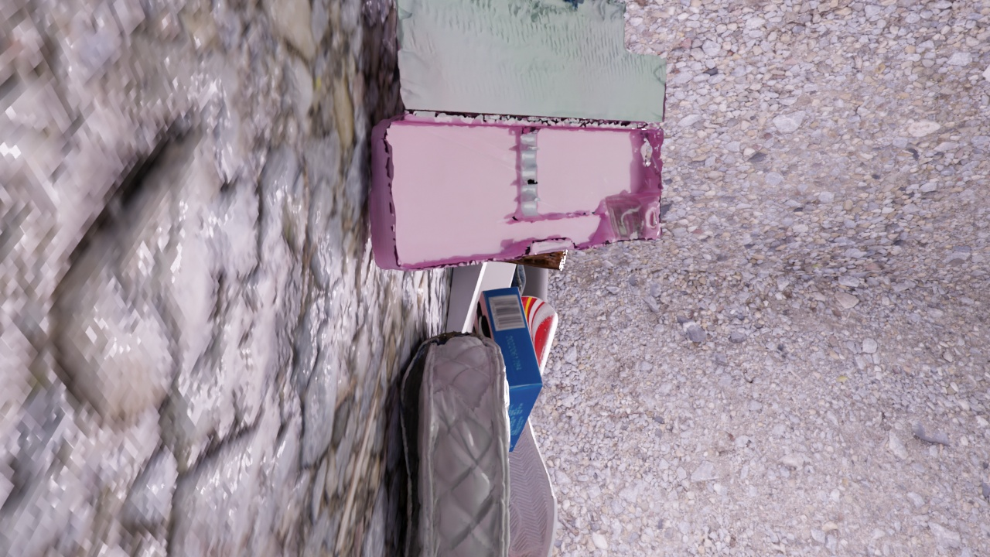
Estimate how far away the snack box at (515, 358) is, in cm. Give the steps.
Edges: (483, 292), (519, 439)
Physical span ≈ 12.7 cm
Span in the image = √((519 − 483)² + (439 − 292)²) = 151 px
Focal length ≈ 710 px
Distance from the camera = focal length × physical span / span in the image = 710 × 12.7 / 151 = 59.7 cm
